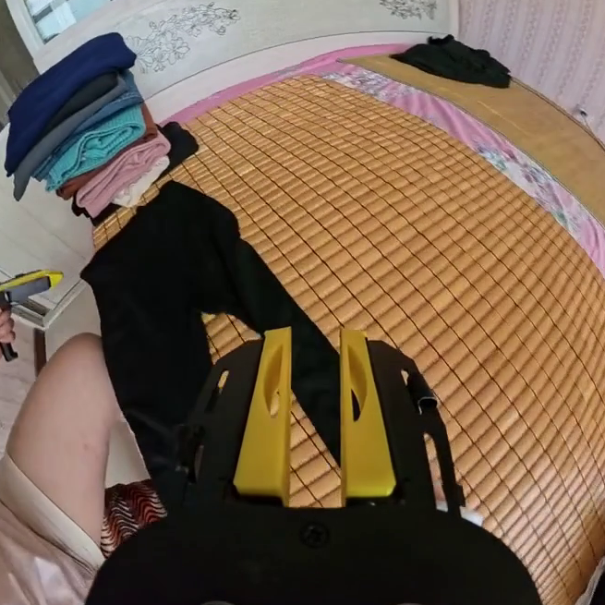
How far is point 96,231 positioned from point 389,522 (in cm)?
79.3

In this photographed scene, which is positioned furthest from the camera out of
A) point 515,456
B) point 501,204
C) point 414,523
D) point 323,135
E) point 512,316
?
point 323,135

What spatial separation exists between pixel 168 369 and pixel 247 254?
0.22 meters

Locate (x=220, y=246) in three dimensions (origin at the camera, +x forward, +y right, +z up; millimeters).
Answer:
(438, -143, 99)

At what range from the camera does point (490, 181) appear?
461 mm

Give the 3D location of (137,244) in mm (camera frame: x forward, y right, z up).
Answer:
(467, -335, 124)

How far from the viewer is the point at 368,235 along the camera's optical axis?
432 millimetres

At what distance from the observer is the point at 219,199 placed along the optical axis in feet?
1.67

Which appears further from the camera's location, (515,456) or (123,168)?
(123,168)

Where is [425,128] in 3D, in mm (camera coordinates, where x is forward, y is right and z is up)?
(554, 309, 464)

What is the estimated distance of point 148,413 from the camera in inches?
13.26

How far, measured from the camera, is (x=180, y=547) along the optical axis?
35 millimetres

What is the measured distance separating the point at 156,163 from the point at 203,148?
138 mm

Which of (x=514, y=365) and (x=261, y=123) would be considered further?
(x=261, y=123)

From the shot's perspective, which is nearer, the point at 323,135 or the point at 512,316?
the point at 512,316

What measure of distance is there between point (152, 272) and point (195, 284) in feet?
0.33

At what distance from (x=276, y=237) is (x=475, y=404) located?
1.355 feet

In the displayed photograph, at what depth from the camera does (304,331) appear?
1.195 ft

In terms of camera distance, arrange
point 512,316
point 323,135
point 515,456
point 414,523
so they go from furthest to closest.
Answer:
point 323,135 > point 512,316 > point 515,456 > point 414,523

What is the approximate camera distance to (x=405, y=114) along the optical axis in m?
0.59

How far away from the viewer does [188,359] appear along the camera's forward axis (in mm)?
367

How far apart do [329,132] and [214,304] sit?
500 mm

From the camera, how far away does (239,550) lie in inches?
1.42
